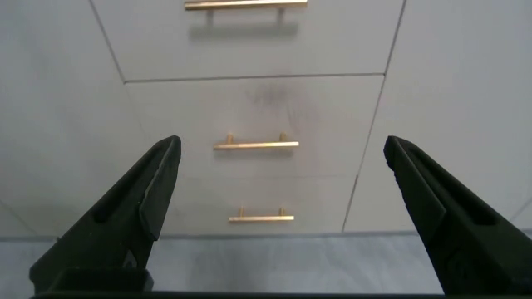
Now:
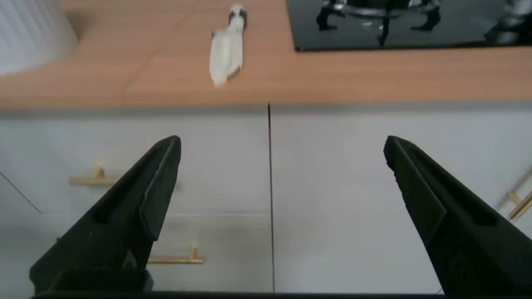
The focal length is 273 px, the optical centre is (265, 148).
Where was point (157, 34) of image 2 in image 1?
out of view
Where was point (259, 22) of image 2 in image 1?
out of view
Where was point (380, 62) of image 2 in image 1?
out of view
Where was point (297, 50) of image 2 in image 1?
out of view
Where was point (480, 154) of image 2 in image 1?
out of view
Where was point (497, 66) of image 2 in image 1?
out of view
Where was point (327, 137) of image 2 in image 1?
out of view
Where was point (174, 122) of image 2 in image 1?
out of view
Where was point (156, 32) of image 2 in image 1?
out of view
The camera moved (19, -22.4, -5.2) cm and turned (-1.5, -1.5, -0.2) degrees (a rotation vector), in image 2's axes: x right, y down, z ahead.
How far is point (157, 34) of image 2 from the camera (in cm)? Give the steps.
Same point in image 1: out of view, so can't triangulate
Depth by eye ≈ 43.1 cm
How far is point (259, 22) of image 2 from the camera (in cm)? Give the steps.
Same point in image 1: out of view, so can't triangulate
Depth by eye ≈ 45.5 cm
